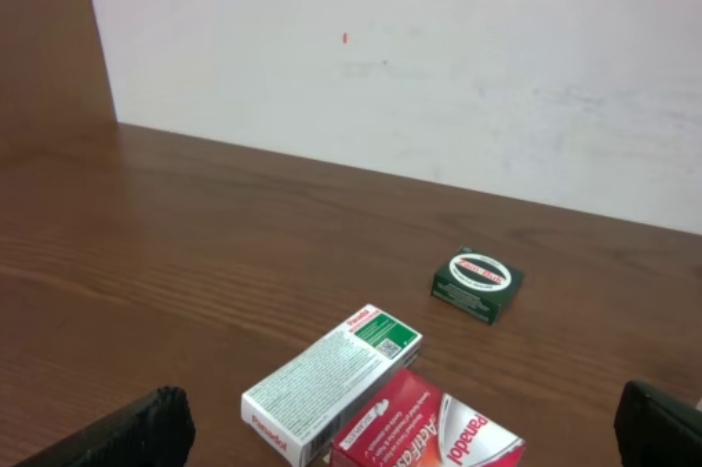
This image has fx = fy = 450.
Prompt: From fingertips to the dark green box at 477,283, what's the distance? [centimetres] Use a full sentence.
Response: The gap between the jaw tips and the dark green box at 477,283 is about 29.9 centimetres.

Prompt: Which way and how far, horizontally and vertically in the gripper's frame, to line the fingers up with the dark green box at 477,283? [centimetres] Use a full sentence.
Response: It's 7.2 centimetres to the right and 12.3 centimetres down in the gripper's frame.

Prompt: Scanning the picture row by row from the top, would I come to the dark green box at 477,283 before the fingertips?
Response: Yes.

